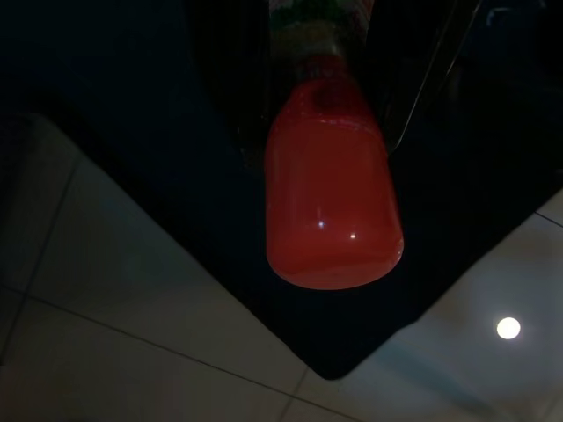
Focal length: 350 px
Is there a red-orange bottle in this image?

yes

